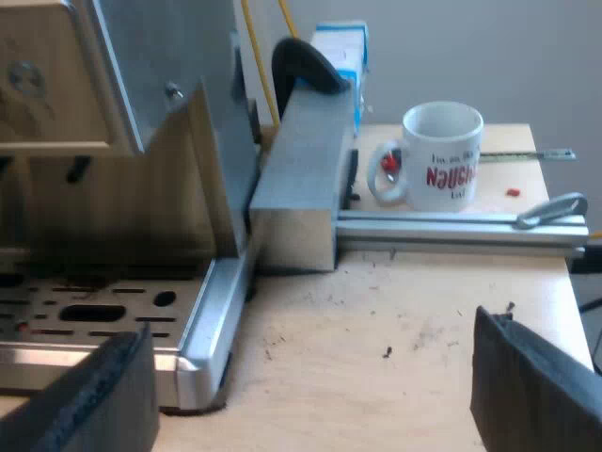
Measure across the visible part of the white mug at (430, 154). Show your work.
Physical size ~ 10.4 cm
Edges: (377, 148), (477, 161)
Apparent size = sqrt((477 - 377)**2 + (161 - 148)**2) = 101 px
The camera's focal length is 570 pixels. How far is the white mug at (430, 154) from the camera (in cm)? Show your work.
Depth = focal length * physical size / apparent size = 570 * 10.4 / 101 = 58.7 cm
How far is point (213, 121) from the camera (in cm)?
45.6
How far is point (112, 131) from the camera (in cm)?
32.0
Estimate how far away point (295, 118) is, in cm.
66.3
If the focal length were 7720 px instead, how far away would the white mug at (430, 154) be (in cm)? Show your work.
Depth = focal length * physical size / apparent size = 7720 * 10.4 / 101 = 794.9 cm
